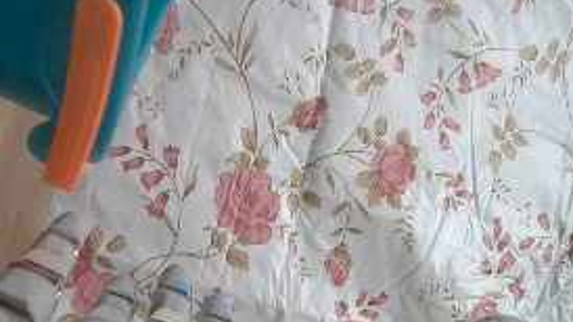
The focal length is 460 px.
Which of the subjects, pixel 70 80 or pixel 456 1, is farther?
pixel 456 1

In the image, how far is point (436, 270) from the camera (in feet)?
1.924

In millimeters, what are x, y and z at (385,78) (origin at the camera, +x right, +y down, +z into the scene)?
(110, -84, 600)

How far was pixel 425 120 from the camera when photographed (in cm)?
61.0

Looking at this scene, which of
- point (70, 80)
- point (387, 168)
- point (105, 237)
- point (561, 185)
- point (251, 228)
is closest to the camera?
point (70, 80)

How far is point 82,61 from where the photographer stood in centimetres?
10.7

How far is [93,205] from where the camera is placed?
1.585 feet

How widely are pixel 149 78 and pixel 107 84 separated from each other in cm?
42.4

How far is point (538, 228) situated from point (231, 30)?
441 mm

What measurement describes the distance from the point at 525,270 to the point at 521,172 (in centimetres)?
11.3

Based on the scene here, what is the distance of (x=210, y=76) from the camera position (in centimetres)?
53.9

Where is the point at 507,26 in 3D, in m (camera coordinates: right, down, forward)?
(0.256, -0.141, 0.649)

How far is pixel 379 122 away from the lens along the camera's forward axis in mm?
592

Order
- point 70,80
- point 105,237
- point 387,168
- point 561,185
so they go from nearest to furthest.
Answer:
point 70,80, point 105,237, point 387,168, point 561,185

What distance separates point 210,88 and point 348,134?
0.555 ft

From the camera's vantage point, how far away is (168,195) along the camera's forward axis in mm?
509

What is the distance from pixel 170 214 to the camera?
1.666 ft

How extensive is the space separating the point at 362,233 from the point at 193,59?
270mm

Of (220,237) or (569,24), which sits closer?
(220,237)

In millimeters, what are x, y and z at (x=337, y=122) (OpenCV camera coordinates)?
(54, -37, 578)

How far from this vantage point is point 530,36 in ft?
2.158

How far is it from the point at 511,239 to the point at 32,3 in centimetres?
62.6
